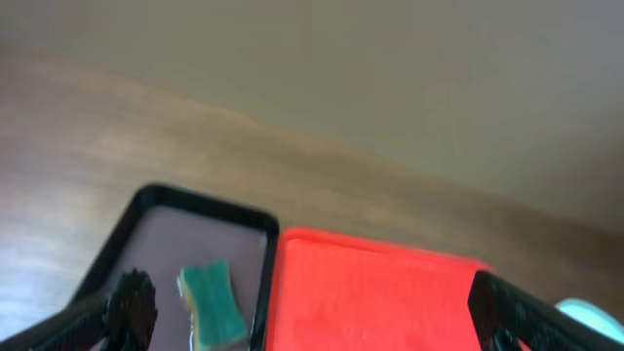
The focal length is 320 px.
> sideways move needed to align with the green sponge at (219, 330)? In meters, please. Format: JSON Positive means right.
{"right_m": -0.095}
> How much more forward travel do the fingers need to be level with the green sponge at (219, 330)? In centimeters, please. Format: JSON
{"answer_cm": 14.7}
